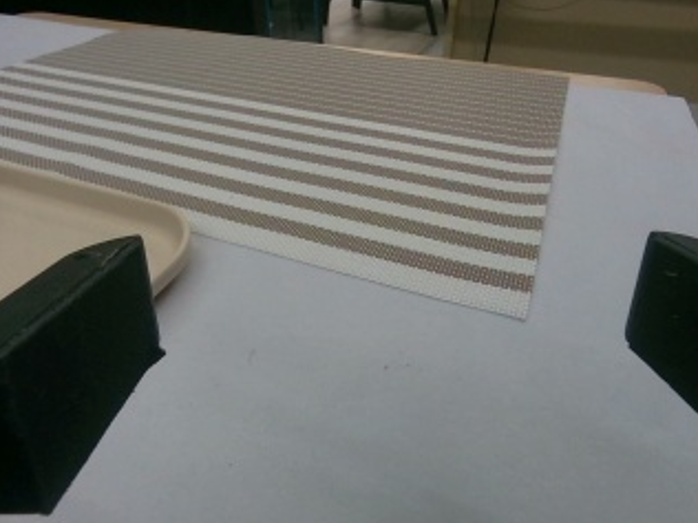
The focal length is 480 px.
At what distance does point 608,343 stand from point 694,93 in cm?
158.3

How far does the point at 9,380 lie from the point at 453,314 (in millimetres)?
150

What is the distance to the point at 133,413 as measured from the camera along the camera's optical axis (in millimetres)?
152

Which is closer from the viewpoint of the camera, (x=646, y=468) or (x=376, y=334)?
(x=646, y=468)

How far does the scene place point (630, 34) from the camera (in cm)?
131.1

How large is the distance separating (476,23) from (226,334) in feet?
4.79

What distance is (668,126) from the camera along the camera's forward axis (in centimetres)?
31.4

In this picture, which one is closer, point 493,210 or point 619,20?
point 493,210

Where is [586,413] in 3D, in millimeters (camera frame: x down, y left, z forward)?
(48, -74, 148)

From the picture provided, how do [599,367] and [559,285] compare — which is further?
[559,285]

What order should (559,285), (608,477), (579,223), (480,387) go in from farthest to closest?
1. (579,223)
2. (559,285)
3. (480,387)
4. (608,477)

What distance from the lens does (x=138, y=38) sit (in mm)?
485

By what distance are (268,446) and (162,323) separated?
7.0cm

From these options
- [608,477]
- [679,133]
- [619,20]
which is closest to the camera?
[608,477]

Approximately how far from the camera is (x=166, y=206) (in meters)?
0.21

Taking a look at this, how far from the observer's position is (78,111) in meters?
0.34

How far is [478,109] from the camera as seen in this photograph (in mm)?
340

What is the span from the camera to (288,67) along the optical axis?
417mm

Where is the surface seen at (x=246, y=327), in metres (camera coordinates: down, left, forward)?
(0.025, 0.038, 0.180)

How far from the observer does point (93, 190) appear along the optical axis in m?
0.23

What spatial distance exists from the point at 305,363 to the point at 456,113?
23.7 cm

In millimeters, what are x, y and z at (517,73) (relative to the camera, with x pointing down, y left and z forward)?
(-159, -143, 402)

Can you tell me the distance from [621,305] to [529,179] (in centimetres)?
9.9
